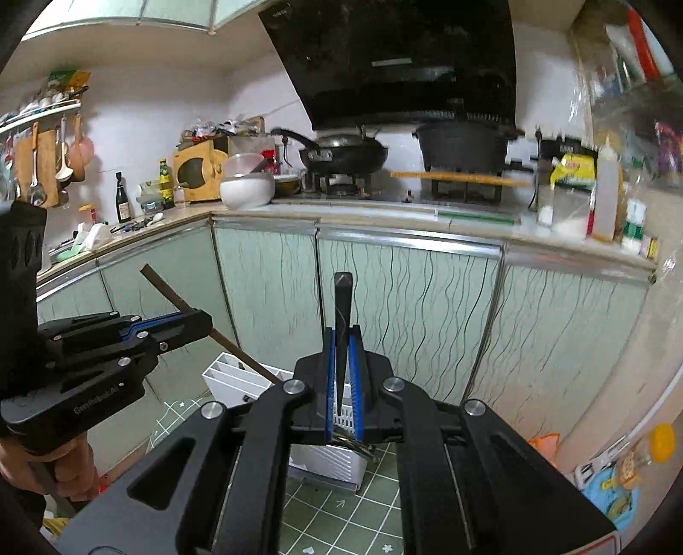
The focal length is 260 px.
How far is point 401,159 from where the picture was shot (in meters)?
1.03

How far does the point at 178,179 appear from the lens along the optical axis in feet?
3.63

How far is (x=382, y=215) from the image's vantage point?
0.58 meters

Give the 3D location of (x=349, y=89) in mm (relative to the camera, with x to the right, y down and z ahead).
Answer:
(44, -739, 870)

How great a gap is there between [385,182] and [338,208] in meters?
0.53

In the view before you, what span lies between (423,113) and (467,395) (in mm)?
996

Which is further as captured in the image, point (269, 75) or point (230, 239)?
point (269, 75)

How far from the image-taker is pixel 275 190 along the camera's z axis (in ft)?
2.89

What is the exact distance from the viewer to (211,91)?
1184mm

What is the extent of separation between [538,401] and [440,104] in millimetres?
1039

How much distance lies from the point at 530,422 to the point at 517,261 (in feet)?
1.68

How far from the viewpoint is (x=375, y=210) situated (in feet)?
2.03

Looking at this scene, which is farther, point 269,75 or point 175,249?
point 269,75

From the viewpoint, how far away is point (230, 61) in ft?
3.62

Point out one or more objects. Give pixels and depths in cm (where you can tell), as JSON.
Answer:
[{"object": "holder", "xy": [324, 463], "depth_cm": 27.8}, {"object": "black chopstick", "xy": [342, 308], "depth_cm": 10.4}, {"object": "green checked tablecloth", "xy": [362, 512]}, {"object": "brown chopstick", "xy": [213, 333], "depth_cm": 15.6}]

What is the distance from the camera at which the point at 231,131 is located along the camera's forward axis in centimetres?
93.7

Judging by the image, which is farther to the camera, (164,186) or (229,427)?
(164,186)

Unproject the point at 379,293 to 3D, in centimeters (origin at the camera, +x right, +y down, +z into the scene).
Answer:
(9.9, 5.0, 63.8)
